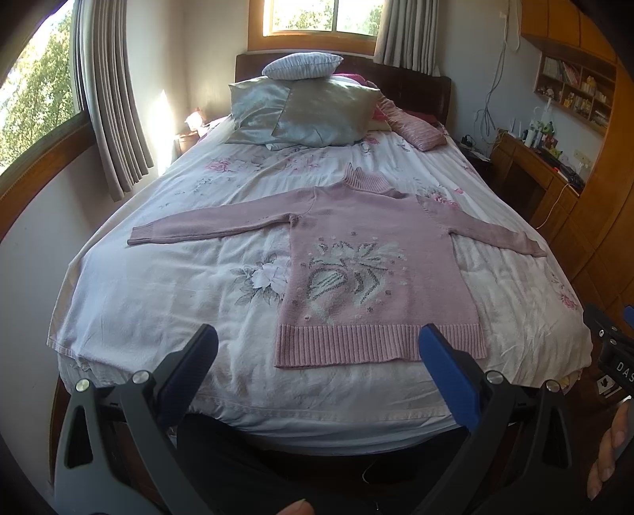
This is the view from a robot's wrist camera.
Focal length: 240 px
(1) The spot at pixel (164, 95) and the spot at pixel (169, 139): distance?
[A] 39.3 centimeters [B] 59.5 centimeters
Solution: A
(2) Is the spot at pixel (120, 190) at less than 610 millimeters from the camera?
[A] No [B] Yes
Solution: A
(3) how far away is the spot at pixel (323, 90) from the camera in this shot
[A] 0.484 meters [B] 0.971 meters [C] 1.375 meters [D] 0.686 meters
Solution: B
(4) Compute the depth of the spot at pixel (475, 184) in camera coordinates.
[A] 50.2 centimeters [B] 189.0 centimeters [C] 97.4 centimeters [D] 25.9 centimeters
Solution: C
